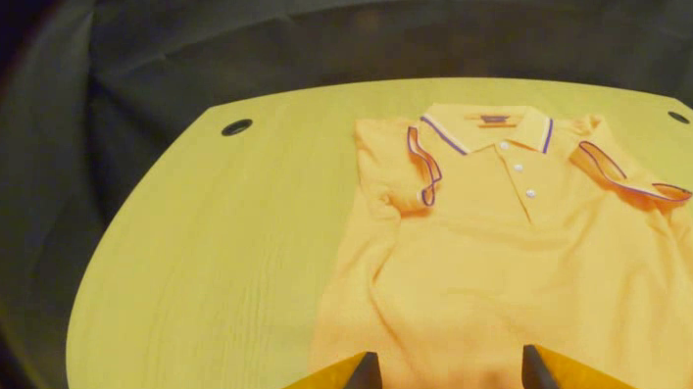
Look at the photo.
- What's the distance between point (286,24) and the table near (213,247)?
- 54.2 cm
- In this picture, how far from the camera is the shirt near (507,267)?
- 20.1 cm
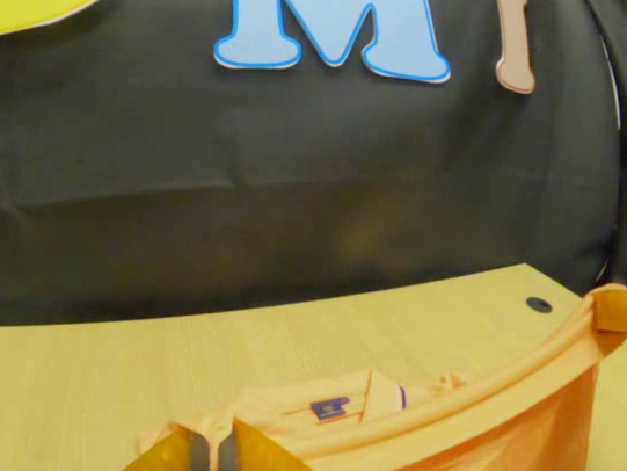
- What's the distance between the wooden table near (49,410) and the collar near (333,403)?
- 29.2 cm
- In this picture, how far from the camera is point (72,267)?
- 43.5 cm
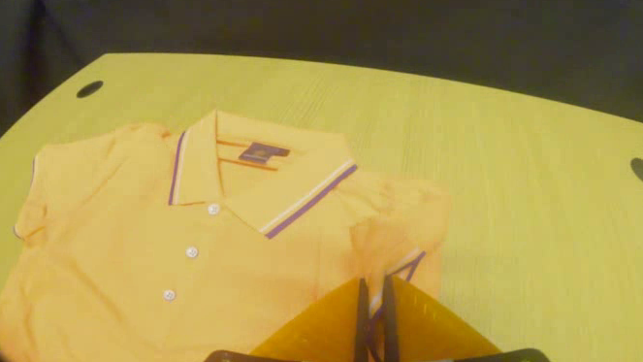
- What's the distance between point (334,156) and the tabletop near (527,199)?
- 17.6 cm
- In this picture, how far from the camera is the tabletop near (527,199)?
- 22.6 cm
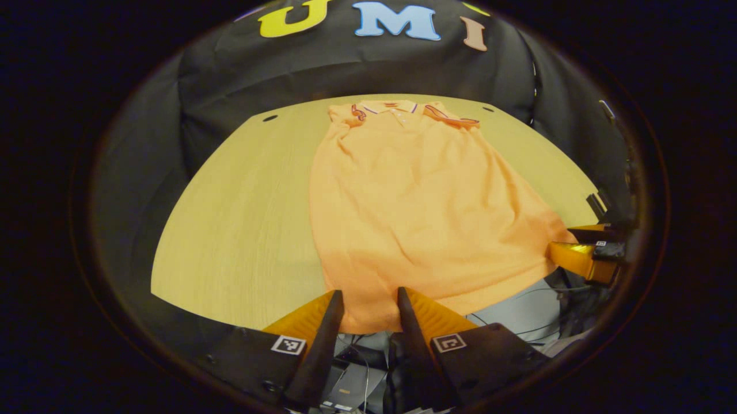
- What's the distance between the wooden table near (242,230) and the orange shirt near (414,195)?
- 23.1 cm
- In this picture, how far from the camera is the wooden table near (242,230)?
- 20.0 cm
